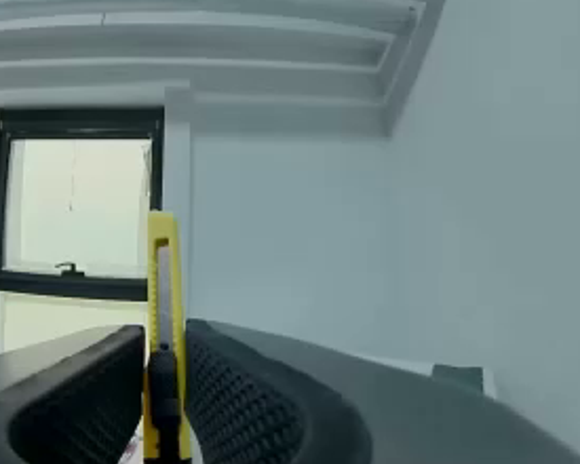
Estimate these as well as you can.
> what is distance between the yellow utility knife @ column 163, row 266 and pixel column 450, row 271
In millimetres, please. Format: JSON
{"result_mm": 1269}
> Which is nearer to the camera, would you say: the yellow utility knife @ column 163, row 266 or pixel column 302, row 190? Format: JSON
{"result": "yellow utility knife @ column 163, row 266"}
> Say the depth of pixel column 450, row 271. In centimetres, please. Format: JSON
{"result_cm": 120.7}
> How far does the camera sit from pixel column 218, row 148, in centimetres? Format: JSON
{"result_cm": 125.7}
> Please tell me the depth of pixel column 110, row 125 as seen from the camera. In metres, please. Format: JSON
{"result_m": 1.285}
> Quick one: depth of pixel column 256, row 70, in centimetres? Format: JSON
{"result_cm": 131.3}
